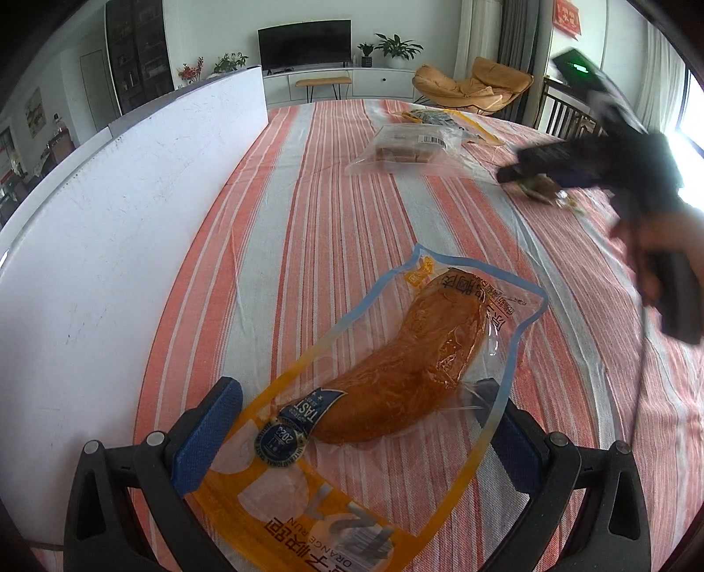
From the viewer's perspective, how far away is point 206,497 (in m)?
0.078

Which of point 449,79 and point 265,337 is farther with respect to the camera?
point 449,79

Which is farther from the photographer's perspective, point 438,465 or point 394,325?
point 394,325

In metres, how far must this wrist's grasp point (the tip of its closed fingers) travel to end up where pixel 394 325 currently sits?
0.030

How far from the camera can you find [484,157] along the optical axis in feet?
0.856

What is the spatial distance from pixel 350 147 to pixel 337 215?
0.130 m

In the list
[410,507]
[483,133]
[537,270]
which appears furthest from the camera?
[483,133]

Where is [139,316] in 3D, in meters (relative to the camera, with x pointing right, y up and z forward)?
(-0.116, -0.008, 0.111)

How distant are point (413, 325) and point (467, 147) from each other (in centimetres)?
28.2

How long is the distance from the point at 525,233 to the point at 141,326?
10.48 inches

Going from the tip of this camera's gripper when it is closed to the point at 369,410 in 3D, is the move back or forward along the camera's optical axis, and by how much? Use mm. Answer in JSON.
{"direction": "back", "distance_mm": 39}

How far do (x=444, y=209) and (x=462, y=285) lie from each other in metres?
0.098

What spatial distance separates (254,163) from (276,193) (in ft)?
0.256

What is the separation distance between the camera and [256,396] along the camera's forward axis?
0.360ft

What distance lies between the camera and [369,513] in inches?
3.17

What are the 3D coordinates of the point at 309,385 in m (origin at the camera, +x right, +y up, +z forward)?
(-0.020, -0.036, 0.114)

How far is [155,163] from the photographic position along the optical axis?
0.367ft

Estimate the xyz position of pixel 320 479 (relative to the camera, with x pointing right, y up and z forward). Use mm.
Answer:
(-14, -69, 89)

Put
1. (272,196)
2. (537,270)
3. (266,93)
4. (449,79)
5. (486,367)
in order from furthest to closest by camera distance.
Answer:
(266,93), (449,79), (272,196), (537,270), (486,367)

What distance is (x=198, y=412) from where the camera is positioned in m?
0.078

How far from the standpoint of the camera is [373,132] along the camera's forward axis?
0.944 ft

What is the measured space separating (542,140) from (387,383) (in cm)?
56.3

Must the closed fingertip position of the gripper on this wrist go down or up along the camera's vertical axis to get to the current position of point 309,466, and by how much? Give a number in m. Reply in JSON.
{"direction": "down", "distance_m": 0.030}

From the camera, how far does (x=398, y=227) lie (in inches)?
6.88

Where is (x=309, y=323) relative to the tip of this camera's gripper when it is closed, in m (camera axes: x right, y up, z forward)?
(-0.023, 0.025, 0.002)

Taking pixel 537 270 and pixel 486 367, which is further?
pixel 537 270

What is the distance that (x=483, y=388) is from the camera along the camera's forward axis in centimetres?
10.6
